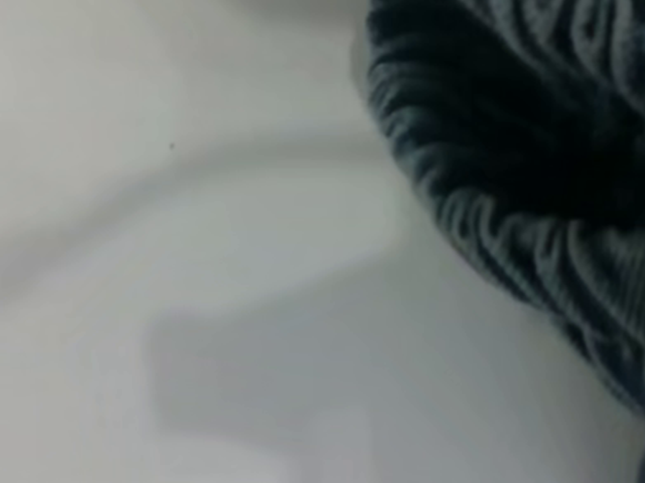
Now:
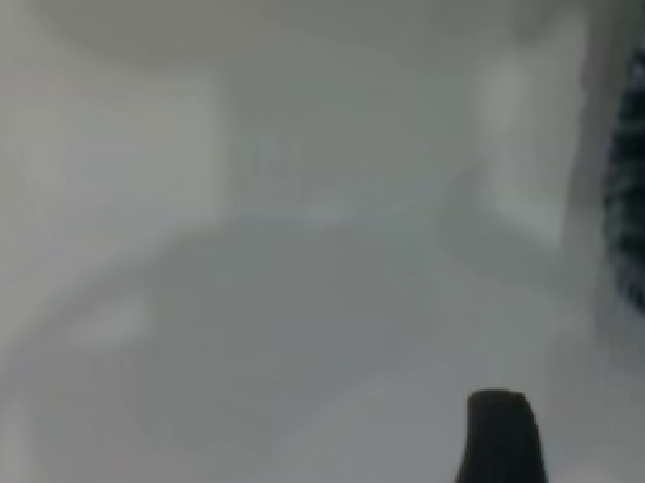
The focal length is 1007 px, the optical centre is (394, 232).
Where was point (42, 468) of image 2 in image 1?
out of view
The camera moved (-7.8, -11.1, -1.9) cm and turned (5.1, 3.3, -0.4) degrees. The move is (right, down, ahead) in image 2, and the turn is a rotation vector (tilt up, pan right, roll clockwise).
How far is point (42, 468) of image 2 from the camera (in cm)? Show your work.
Same point in image 1: out of view, so can't triangulate
Estimated depth ≈ 18.9 cm
